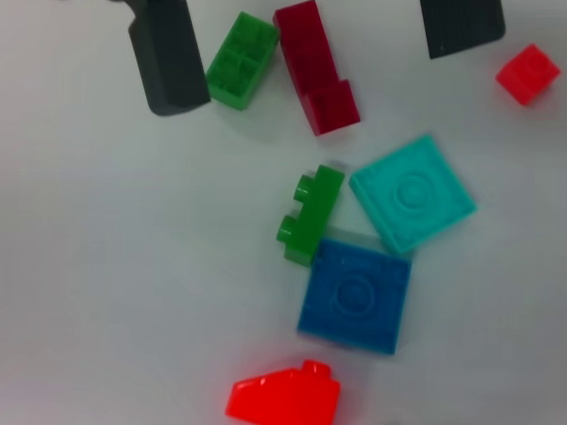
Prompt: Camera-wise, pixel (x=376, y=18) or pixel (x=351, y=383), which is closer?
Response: pixel (x=351, y=383)

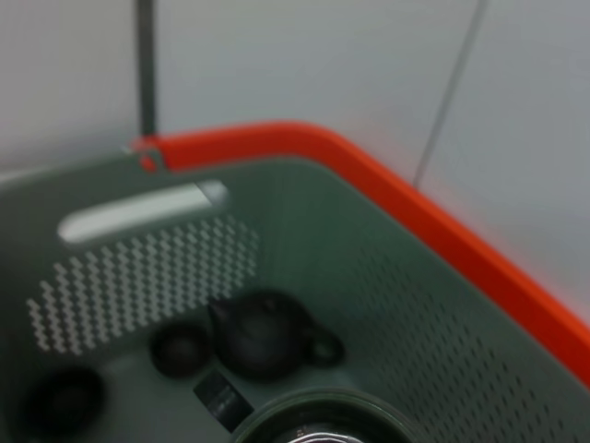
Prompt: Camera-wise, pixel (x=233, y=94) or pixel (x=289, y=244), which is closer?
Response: pixel (x=289, y=244)

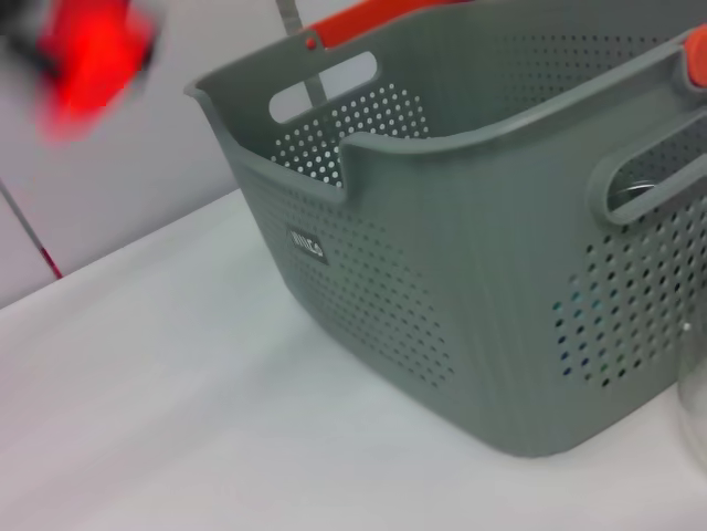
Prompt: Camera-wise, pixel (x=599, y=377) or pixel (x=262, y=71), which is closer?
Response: pixel (x=599, y=377)

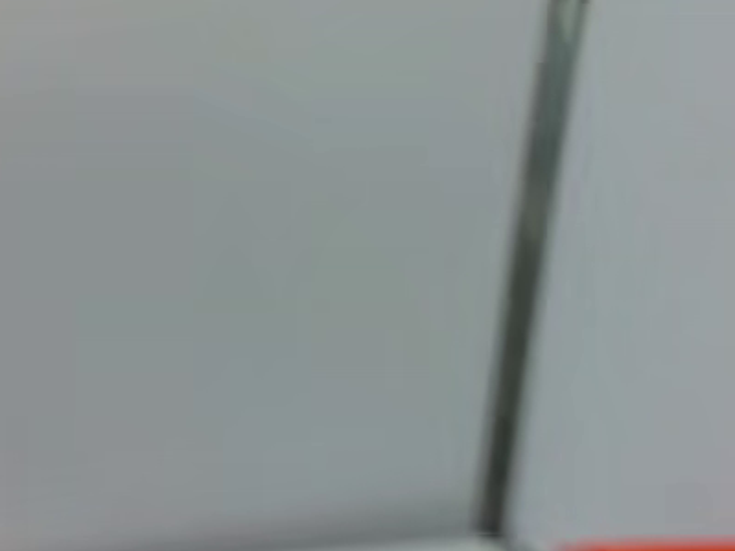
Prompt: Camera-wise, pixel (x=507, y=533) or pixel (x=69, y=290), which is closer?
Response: pixel (x=69, y=290)

